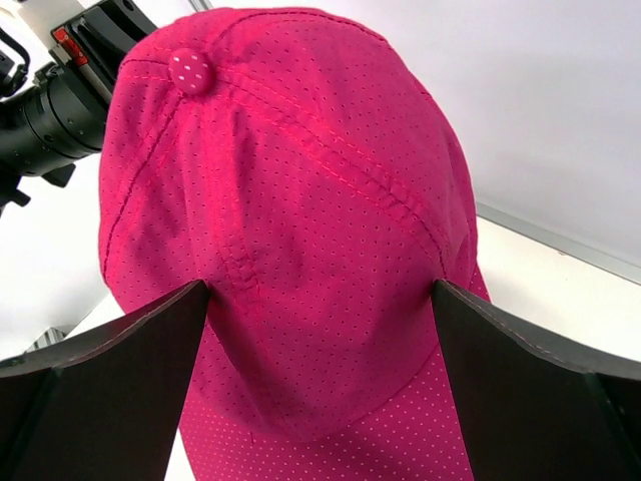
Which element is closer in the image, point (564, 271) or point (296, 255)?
point (296, 255)

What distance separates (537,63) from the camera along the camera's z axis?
1.277 ft

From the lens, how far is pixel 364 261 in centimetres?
14.1

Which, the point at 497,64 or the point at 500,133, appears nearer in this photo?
the point at 497,64

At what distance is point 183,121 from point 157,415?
10.2cm

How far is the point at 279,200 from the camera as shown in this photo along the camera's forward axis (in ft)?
0.46

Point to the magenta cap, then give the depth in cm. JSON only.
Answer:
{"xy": [301, 180], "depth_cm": 14.0}

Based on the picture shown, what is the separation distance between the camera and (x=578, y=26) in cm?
33.8

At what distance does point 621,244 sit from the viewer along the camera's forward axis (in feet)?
1.59

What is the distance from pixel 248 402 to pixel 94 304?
937mm

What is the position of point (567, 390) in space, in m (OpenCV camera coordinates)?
(0.043, 0.025, 0.068)

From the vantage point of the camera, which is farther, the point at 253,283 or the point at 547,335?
the point at 253,283

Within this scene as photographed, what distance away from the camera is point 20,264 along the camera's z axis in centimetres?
80.1

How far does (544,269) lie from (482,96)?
0.24 metres

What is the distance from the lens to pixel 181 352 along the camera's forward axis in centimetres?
12.5

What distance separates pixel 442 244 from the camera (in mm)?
145

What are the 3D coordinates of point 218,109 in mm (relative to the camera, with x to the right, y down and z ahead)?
(-38, -50, 143)

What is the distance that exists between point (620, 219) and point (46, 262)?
101.9cm
